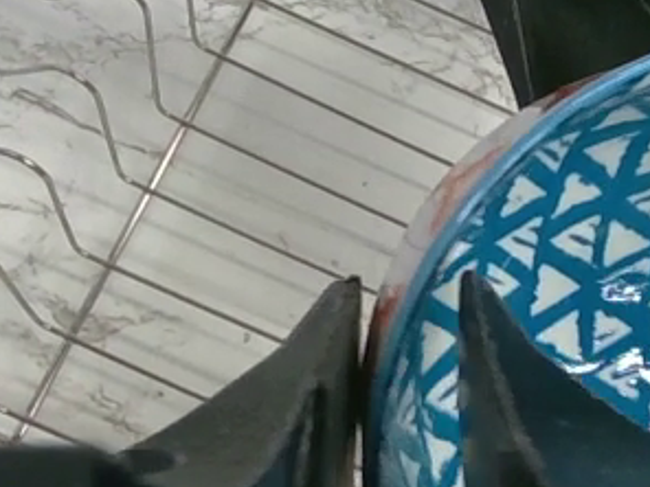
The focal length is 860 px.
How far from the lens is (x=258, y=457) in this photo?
7.9 centimetres

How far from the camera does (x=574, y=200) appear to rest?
168 millimetres

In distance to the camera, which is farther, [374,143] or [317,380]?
[374,143]

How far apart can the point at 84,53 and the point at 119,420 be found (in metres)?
0.151

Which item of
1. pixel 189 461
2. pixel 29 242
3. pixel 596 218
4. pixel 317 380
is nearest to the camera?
pixel 189 461

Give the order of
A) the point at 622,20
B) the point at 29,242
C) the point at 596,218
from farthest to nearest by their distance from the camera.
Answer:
the point at 29,242 > the point at 622,20 > the point at 596,218

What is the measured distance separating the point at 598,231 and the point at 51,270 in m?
0.244

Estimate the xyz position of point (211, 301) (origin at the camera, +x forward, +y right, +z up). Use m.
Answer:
(0.352, -0.044, -0.023)

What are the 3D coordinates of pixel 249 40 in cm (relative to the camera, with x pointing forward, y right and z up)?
(37.3, -3.2, 8.8)

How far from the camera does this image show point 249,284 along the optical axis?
35.3 cm

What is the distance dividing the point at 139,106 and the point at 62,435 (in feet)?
0.438

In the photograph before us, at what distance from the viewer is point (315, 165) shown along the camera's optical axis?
363 millimetres

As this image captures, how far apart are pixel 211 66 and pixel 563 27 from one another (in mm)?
213

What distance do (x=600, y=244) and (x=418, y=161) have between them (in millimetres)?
196

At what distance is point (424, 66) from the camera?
1.220 feet

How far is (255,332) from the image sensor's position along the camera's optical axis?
1.149ft

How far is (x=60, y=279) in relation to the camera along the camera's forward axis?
0.352 metres

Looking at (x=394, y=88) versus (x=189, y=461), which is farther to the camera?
(x=394, y=88)

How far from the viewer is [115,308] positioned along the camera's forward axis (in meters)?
0.350

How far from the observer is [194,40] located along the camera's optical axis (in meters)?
0.370

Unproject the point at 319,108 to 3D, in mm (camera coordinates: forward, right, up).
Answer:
(368, -2, 58)

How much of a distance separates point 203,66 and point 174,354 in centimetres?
12.1

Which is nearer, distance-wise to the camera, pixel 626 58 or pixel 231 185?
pixel 626 58
